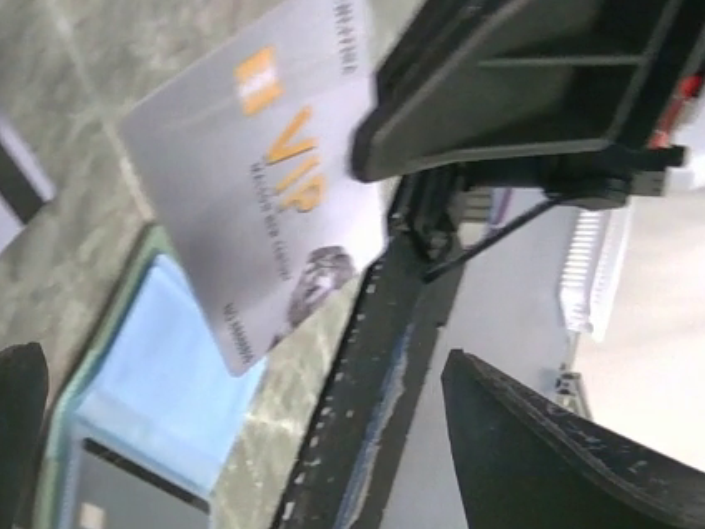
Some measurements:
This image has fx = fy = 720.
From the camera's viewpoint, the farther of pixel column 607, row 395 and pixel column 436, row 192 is pixel column 607, row 395.
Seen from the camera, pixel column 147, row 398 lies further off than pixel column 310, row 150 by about 13.1 centimeters.
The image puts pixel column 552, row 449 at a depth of 9.6 centimeters.
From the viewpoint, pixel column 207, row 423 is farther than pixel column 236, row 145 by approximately 18.0 centimeters.
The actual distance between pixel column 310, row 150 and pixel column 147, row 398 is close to 16.8 centimeters.
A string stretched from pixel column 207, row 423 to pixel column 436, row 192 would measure 26.1 centimeters.
